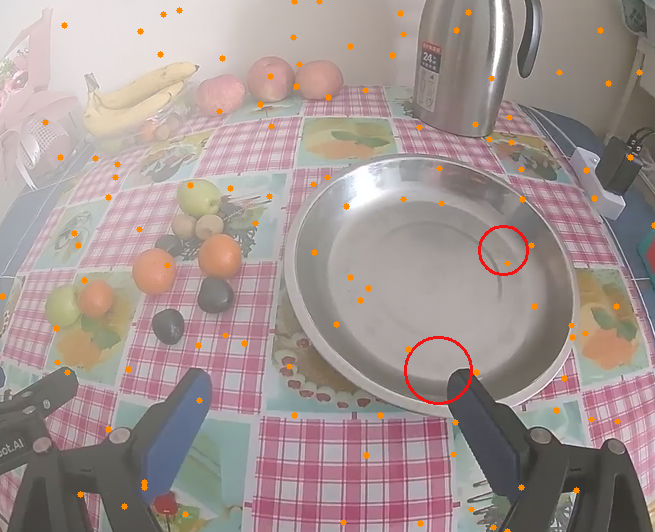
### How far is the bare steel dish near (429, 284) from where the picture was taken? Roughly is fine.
9 in.

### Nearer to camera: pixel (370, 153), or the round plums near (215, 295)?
The round plums near (215, 295).

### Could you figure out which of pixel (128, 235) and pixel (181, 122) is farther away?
Pixel (181, 122).

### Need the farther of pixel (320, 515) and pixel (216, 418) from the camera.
Pixel (216, 418).

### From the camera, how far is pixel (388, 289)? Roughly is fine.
9 in.

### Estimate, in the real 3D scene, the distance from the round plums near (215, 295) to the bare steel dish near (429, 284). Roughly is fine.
6 in.

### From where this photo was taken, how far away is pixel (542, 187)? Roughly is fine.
12 in.

